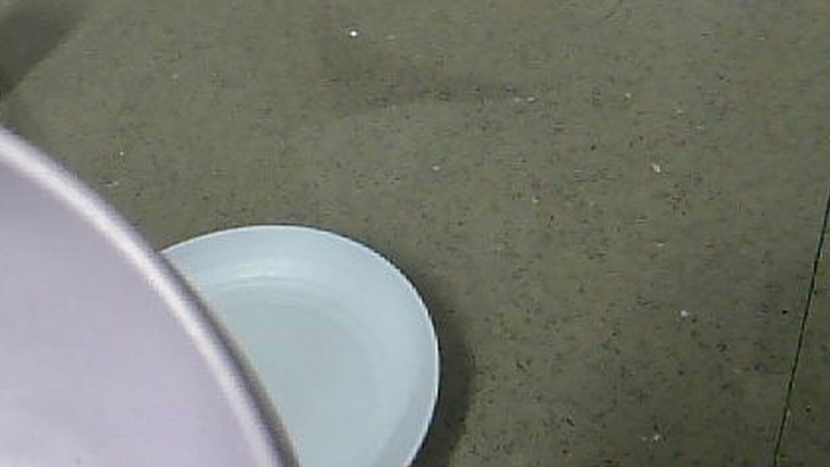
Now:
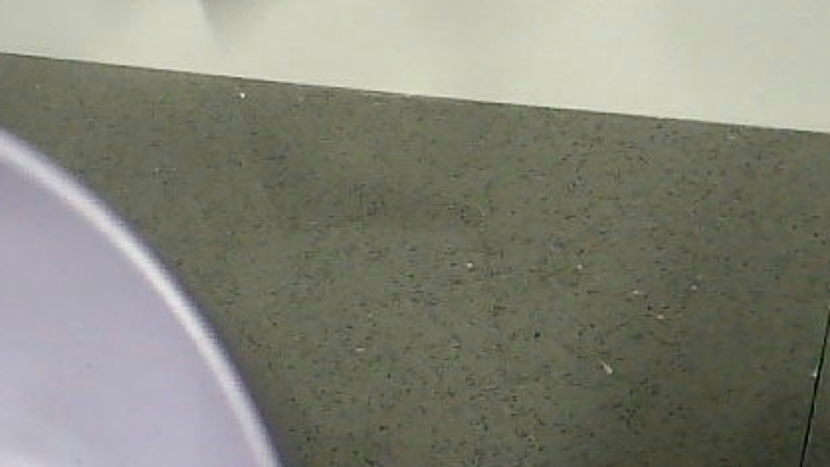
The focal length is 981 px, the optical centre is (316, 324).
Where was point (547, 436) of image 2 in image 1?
[605, 220]
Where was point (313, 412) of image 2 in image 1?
[399, 215]
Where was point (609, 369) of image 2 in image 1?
[656, 169]
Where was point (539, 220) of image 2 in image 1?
[590, 61]
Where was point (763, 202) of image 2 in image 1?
[787, 38]
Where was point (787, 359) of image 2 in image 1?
[810, 153]
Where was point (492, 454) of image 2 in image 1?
[557, 236]
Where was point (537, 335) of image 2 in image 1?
[593, 147]
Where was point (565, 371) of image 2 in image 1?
[618, 172]
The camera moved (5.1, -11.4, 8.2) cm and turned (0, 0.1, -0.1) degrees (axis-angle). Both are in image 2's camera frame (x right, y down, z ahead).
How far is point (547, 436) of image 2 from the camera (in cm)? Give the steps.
In image 1: (605, 220)
Lens distortion: small
Without the rotation = (605, 220) rotated by (0, -0.1, 0.1) degrees = (603, 221)
Shift in y = 221 - 436 = -215 px
Pixels from centre = 221 - 324 = -103 px
Depth = (focal length · move down - pixels from centre · move ahead) / shift = (981 · (-11.4) - (-103) · 8.2) / (-215) = (-11183.4 - (-844.6)) / (-215) = -10338.8 / (-215) = 48.1 cm
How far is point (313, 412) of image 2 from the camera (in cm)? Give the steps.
In image 1: (399, 215)
Lens distortion: small
Without the rotation = (399, 215) rotated by (0, -0.1, 0.1) degrees = (397, 215)
Shift in y = 215 - 412 = -197 px
Pixels from centre = 215 - 324 = -109 px
Depth = (focal length · move down - pixels from centre · move ahead) / shift = (981 · (-11.4) - (-109) · 8.2) / (-197) = (-11183.4 - (-893.8)) / (-197) = -10289.6 / (-197) = 52.2 cm
